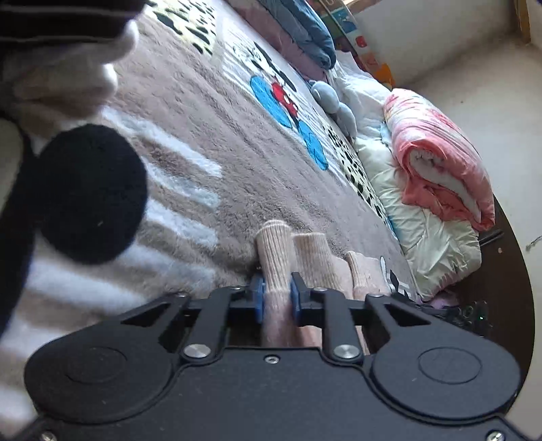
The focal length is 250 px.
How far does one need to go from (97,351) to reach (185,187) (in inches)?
3.73

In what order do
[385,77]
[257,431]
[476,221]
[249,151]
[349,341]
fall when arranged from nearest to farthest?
[257,431] < [349,341] < [249,151] < [476,221] < [385,77]

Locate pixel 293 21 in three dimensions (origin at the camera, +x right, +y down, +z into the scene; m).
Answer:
(0.073, -0.690, 0.684)

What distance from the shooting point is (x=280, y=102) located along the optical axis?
36.4 cm

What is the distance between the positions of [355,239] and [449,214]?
640 mm

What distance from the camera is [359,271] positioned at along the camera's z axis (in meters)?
0.236

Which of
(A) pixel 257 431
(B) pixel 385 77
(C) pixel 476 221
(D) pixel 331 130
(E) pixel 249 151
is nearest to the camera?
(A) pixel 257 431

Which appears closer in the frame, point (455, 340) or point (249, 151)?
point (455, 340)

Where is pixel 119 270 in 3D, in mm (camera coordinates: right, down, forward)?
(-57, 19, 80)

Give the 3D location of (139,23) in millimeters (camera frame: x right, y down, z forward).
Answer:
(-124, -183, 157)

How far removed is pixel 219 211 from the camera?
5.61 inches

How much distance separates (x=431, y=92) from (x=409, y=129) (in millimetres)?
1079

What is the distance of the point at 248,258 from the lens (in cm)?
14.4

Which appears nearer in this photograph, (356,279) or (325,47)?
(356,279)

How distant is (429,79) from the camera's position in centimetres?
135.9

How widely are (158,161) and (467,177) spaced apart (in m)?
0.936

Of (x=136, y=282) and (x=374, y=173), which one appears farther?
(x=374, y=173)

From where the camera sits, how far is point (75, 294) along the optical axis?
0.061m

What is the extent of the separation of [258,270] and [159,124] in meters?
0.104

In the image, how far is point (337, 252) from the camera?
25.9cm

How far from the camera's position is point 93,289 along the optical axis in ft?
0.224

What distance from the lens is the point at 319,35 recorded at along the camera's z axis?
762 mm
